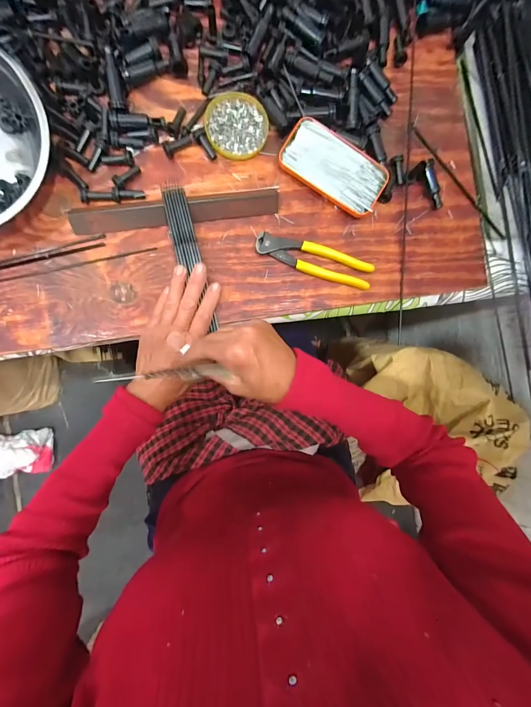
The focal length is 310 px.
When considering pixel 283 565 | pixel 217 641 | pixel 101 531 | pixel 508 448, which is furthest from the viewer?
pixel 101 531

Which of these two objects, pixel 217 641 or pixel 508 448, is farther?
pixel 508 448

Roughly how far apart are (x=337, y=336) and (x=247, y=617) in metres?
1.096

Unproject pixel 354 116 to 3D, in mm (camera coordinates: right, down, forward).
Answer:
(121, -322, 419)

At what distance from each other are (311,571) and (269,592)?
3.2cm

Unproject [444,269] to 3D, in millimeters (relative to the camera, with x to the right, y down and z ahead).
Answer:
(266, -126, 457)

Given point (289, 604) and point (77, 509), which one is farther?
point (77, 509)

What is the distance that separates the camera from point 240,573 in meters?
0.229

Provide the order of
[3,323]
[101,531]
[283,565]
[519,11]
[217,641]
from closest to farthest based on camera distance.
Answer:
1. [217,641]
2. [283,565]
3. [3,323]
4. [519,11]
5. [101,531]

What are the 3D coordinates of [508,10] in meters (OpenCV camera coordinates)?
(0.363, -0.513, 0.462)

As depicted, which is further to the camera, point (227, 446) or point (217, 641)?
point (227, 446)

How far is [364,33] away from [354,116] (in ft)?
0.407

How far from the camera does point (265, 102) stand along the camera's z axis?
1.382 ft

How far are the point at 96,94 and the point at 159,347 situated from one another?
34.2 cm

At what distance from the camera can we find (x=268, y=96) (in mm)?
423

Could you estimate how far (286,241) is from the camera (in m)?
0.421

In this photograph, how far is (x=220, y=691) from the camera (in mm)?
159

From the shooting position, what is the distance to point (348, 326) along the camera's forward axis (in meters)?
1.218

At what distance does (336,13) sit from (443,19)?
0.555 feet

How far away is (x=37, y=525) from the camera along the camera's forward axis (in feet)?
1.029

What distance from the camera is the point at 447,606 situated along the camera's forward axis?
0.592 ft

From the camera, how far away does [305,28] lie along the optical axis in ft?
1.355

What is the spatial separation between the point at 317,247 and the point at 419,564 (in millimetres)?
362
